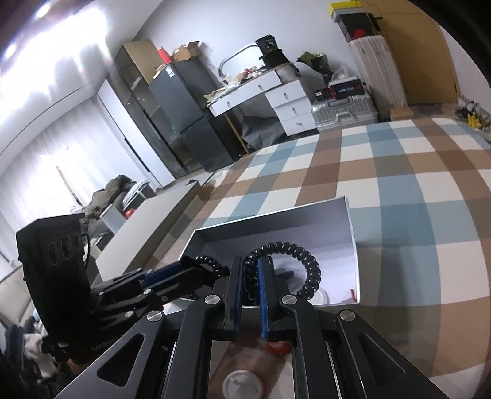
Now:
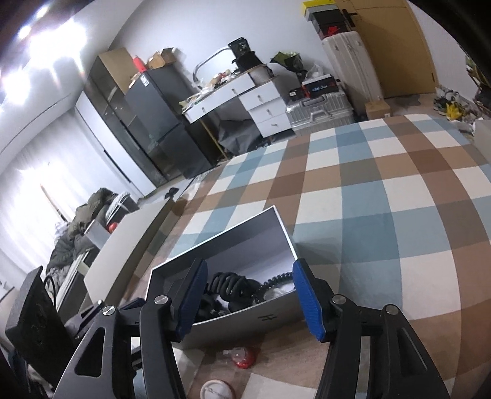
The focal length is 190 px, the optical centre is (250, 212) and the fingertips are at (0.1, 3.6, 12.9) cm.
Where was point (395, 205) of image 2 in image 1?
[429, 197]
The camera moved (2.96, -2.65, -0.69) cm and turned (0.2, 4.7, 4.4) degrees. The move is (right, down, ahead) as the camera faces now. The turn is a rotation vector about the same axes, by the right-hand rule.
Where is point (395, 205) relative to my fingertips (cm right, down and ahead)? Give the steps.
In image 1: (429, 197)
Lens distortion: too large to triangulate
Depth ≈ 18.1 cm
Right of the camera ≈ 17.6 cm
Down from the camera ≈ -0.9 cm
From the fingertips = (right, down, depth) − fingertips = (17.6, -0.9, 18.1) − (0.1, 3.6, 12.9) = (17.5, -4.5, 5.2) cm
Would the fingertips close on that exact spot? no
